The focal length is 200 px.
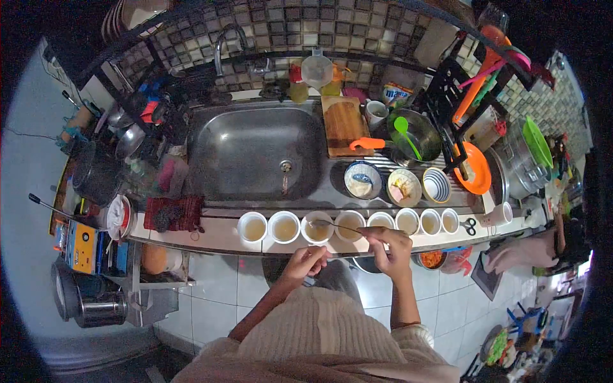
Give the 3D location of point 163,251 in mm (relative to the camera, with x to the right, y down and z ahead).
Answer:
(-856, 340, 994)

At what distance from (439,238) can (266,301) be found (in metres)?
0.445

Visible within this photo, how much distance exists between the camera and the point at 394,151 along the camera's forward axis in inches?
22.76

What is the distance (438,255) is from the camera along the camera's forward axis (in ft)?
3.776

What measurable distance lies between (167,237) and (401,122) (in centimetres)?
87.3

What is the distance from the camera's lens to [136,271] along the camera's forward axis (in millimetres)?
672

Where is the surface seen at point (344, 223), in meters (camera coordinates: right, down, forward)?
(0.102, 0.058, 0.428)

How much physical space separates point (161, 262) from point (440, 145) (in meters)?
1.524

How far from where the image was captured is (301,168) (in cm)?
72.2

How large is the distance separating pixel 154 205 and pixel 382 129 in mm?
785

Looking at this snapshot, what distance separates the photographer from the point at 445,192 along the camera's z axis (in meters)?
0.483

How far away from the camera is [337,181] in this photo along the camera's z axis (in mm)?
559

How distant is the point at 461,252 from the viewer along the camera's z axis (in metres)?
1.082

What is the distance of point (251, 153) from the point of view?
73.5cm

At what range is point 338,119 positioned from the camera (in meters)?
0.562

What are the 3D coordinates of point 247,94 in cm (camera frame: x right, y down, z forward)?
(-19.9, -39.6, 66.6)
